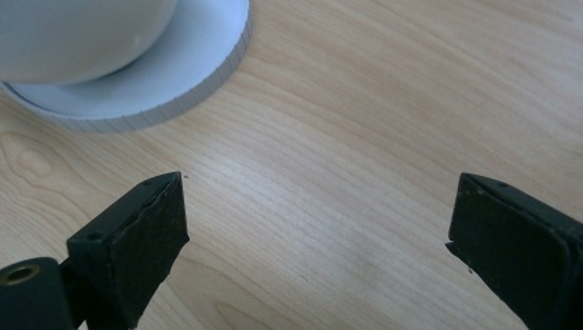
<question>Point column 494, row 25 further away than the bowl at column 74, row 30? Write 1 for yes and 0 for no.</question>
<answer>1</answer>
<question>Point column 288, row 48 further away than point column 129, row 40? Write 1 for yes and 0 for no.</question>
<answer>1</answer>
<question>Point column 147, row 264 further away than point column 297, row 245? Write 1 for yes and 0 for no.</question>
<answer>0</answer>
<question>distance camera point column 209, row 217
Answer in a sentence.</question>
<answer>From the viewpoint of this photo, point column 209, row 217 is 159 millimetres away.</answer>
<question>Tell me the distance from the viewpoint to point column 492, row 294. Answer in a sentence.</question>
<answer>Along the camera's viewing axis, point column 492, row 294 is 145 millimetres out.</answer>
